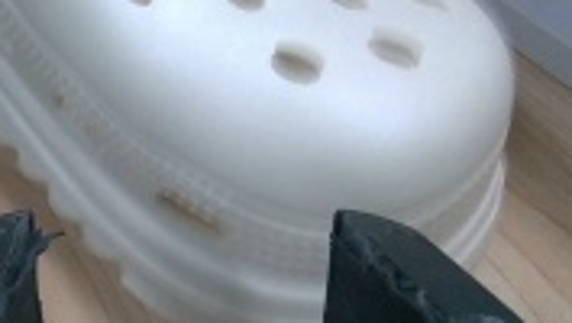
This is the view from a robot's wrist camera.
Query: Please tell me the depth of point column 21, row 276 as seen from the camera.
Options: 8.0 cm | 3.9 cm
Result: 8.0 cm
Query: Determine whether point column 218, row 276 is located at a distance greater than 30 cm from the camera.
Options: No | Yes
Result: No
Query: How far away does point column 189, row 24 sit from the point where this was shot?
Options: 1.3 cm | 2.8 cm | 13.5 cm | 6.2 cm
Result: 13.5 cm
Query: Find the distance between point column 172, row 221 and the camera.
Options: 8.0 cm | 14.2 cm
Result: 14.2 cm
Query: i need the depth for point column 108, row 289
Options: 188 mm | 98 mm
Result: 188 mm
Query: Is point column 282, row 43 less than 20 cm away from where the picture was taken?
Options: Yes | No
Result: Yes
